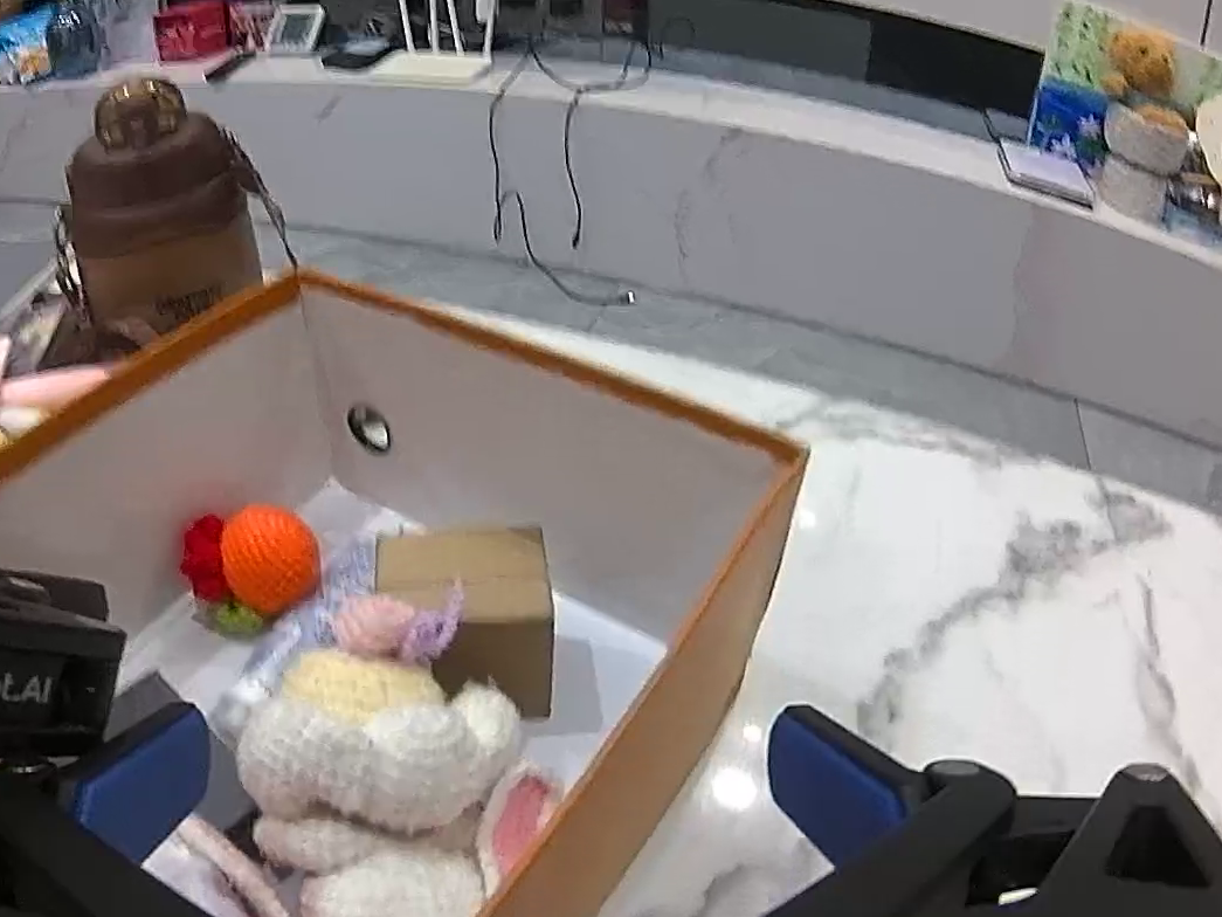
Input: If a gradient fades the image to black at its top edge, which of the brown bottle at [158, 229] or the orange knitted ball would be dimmed more?
A) the brown bottle
B) the orange knitted ball
Output: A)
Input: With sorted(objs, key=lambda o: -o.x), would the orange knitted ball appear before or after a detection at the image's centre column?
A) after
B) before
Output: A)
